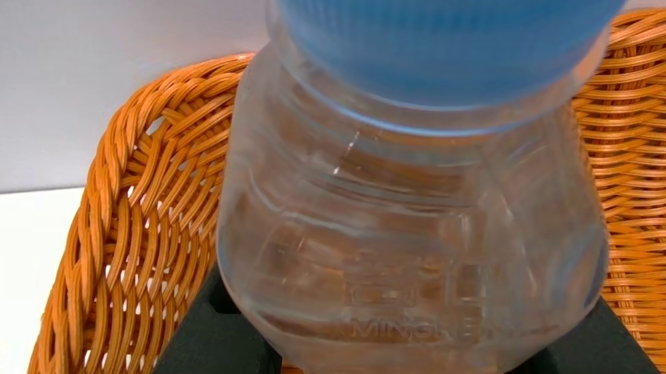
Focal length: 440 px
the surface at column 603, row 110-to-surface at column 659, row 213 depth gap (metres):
0.028
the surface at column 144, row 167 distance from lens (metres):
0.156
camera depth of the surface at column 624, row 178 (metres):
0.176
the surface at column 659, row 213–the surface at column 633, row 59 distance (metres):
0.079
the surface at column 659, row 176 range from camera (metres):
0.173
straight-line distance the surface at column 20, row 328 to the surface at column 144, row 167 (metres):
0.142
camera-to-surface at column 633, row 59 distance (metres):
0.140
